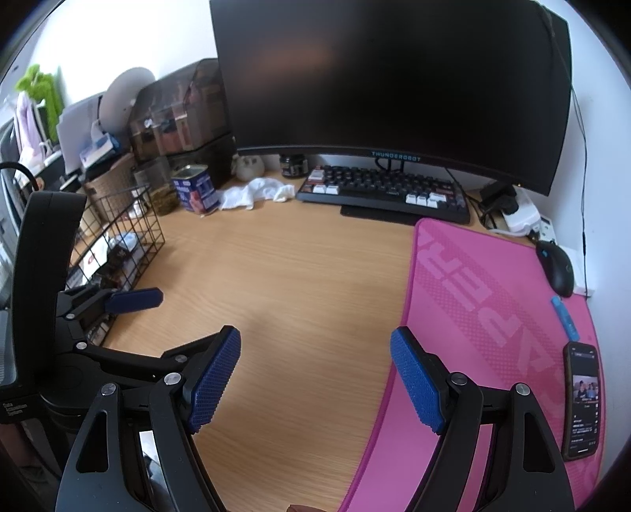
What is the true 3D distance from point (320,398) to point (389,167) (mm)? Reply in plain English.
Going straight from point (320,398) to point (389,167) covers 425 mm.

What is the true 3D distance from point (420,385) to point (407,87) (mm)? Reply in plain English.
Going straight from point (420,385) to point (407,87) covers 331 mm.

What is the true 3D distance from point (425,366) to point (402,270) (mm)? Reply in plain English.
Going straight from point (425,366) to point (402,270) covers 227 mm.

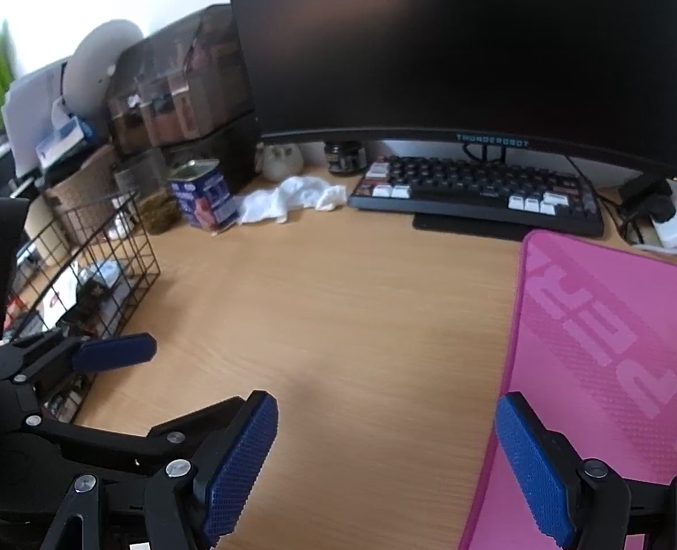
What is the true 3D distance from point (166,154) to point (440,301) (mm)? Reply in plain English.
Going straight from point (166,154) to point (440,301) covers 473 mm.

What is the true 3D distance from point (432,135) to point (165,106) (mm)? Reply in plain English.
Going straight from point (432,135) to point (165,106) covers 396 mm.

What is the true 3D distance from point (382,252) to point (341,166) (mm)? Reply in plain English.
Going straight from point (382,252) to point (341,166) covers 211 mm.

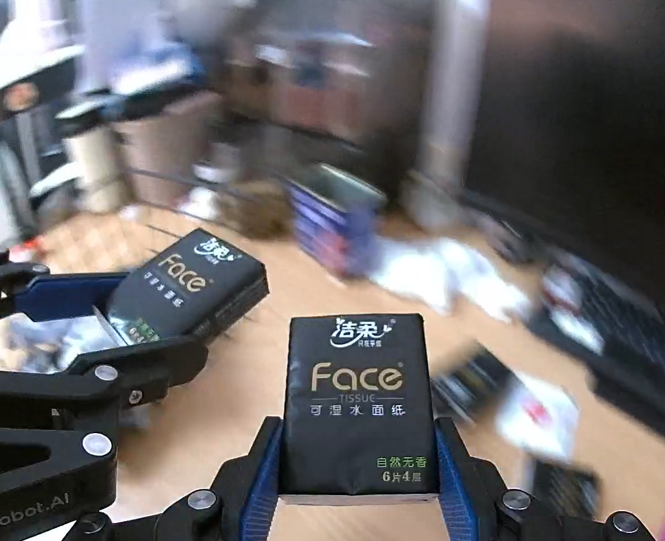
What is the true 3D distance from point (654,458) to point (595,72) (mm)? Reply in plain English.
Going straight from point (654,458) to point (595,72) covers 310 mm.

What is the true 3D distance from point (565,359) to point (531,108) (mm)? Reply in plain English.
Going straight from point (565,359) to point (531,108) covers 225 mm.

What is the true 3D distance from point (497,64) to point (112,535) (mm)? Reply in plain English.
Going straight from point (497,64) to point (112,535) covers 331 mm.

